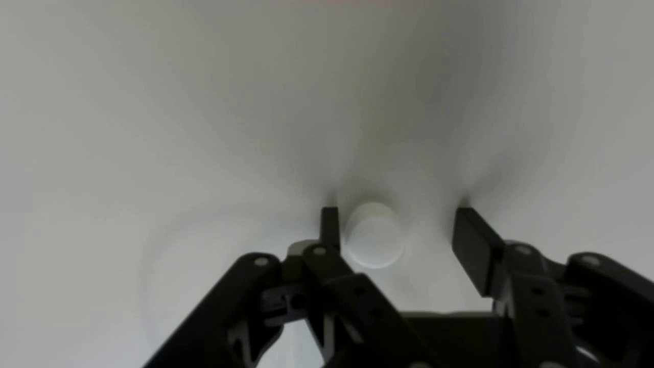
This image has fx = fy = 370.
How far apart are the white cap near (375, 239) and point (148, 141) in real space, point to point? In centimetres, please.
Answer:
10.7 centimetres
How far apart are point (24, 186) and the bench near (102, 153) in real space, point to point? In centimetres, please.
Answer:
4.2 centimetres
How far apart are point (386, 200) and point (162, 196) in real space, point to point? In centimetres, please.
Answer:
9.9 centimetres
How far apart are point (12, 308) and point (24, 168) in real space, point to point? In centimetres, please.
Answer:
7.7 centimetres
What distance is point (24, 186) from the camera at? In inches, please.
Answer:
6.7 inches
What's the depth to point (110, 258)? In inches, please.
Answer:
7.0 inches
